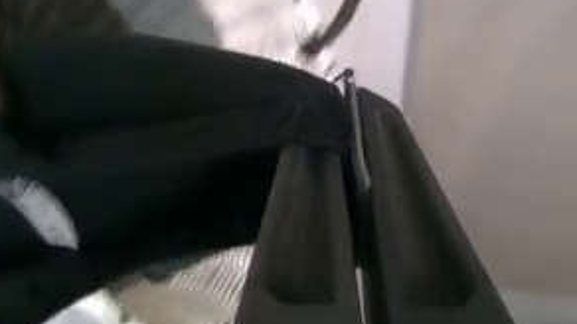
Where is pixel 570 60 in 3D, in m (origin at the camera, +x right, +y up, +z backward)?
(0.469, 0.171, -1.051)

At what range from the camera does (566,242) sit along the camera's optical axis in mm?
977

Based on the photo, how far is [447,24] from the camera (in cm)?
125.5

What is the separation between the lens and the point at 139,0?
713 mm

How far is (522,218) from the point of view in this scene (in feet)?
3.409

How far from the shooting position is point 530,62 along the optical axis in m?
1.100

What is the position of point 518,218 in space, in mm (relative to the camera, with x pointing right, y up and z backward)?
(373, -90, -1042)

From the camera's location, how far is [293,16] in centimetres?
55.2

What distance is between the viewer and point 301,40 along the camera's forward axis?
1.836 ft

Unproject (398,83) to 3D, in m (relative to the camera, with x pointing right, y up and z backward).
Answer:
(0.221, 0.161, -1.291)

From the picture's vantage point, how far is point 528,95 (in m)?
1.086

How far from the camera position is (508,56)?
3.723 ft
